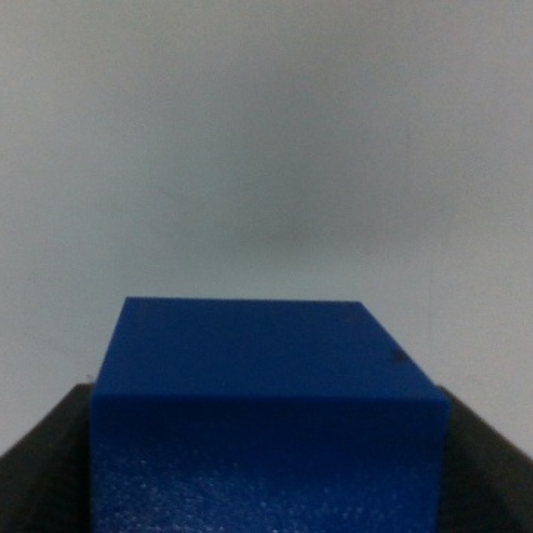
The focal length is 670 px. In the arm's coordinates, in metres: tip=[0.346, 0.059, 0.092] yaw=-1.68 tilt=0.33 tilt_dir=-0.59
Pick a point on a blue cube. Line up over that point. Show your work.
Blue cube: at (262, 400)
Where the gripper would land: (246, 450)
Gap right in the image ≈ 0.002 m
Gap up in the image ≈ 0.011 m
Image right, in the arm's axes = (cos(yaw), sin(yaw)) = (cos(-1.68), sin(-1.68)) = (-0.109, -0.994)
Image up, in the arm's axes = (-sin(yaw), cos(yaw)) = (0.994, -0.109)
Move = gap right × image right + gap up × image up = 0.002 × (-0.109, -0.994) + 0.011 × (0.994, -0.109) = (0.011, -0.003) m
Target = tip + move = (0.346, 0.059) + (0.011, -0.003) = (0.357, 0.056) m
Length of the move = √(0.011² + (-0.003)²) = 0.011 m
Lined up before moving (within 0.02 m)? 0.011 < 0.02, so yes
